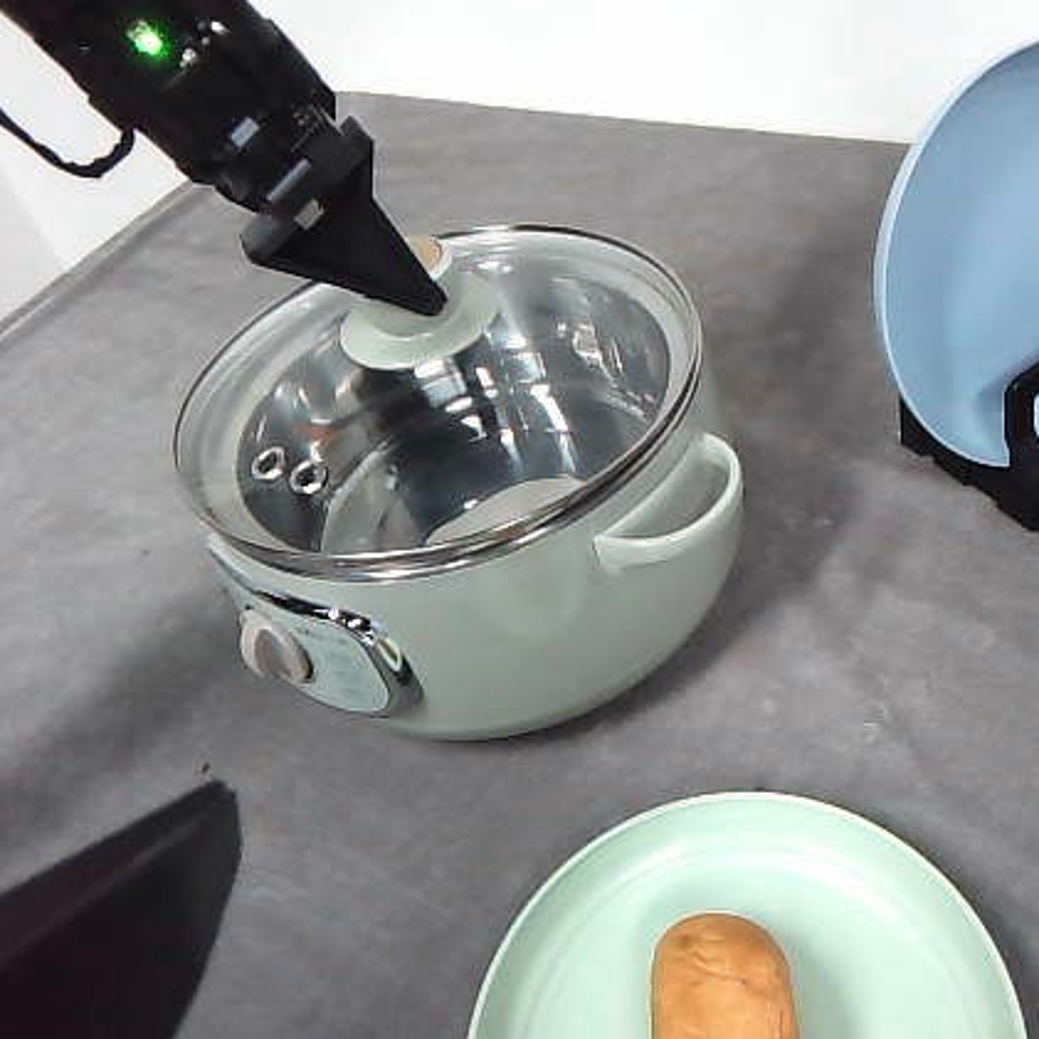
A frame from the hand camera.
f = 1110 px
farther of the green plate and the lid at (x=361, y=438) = lid
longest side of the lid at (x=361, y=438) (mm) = 239
